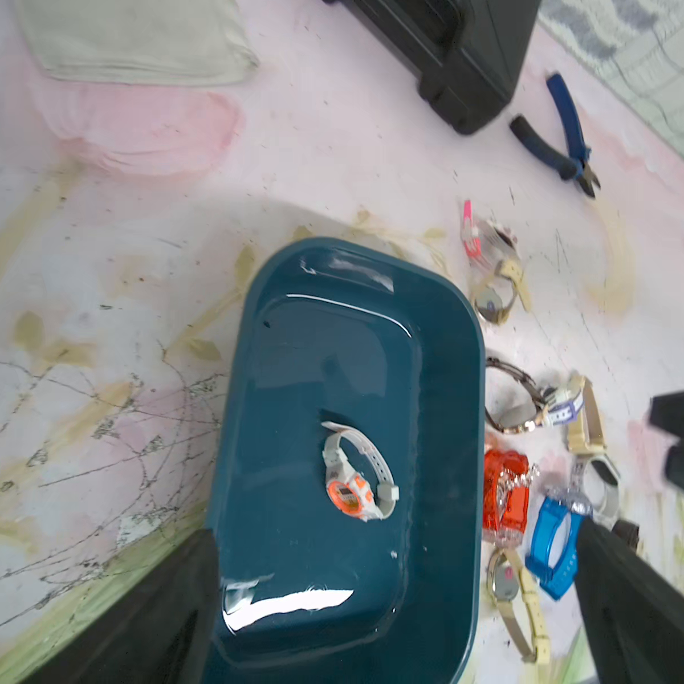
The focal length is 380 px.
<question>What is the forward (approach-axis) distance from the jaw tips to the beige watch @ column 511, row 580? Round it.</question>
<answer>Around 5 inches.</answer>
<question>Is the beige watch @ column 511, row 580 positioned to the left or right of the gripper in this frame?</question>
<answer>Right.</answer>
